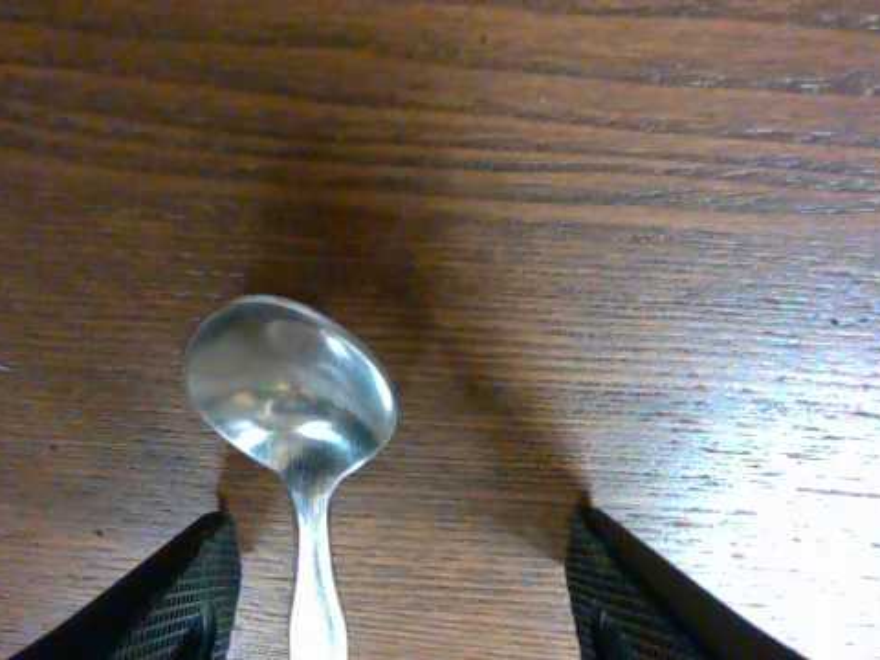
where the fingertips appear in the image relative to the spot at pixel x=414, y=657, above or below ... above
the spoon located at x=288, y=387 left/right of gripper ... left
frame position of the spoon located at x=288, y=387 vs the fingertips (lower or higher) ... higher
